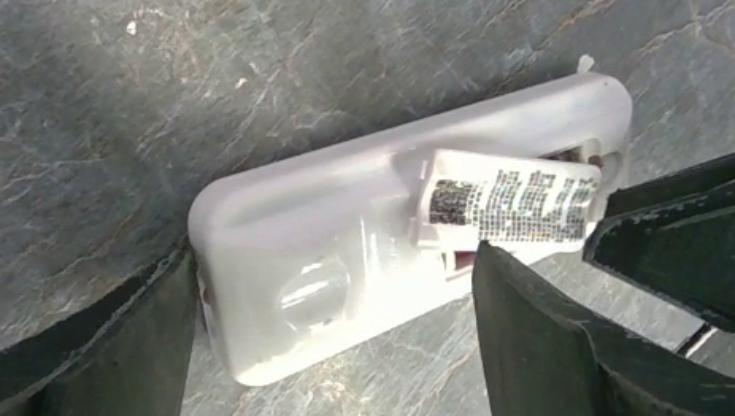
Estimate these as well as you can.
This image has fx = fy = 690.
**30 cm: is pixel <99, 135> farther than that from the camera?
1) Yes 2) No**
2)

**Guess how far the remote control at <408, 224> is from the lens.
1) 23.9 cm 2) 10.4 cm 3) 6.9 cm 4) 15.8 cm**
4)

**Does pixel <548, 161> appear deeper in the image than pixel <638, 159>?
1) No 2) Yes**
1)

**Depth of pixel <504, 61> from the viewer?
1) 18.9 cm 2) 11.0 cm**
1)

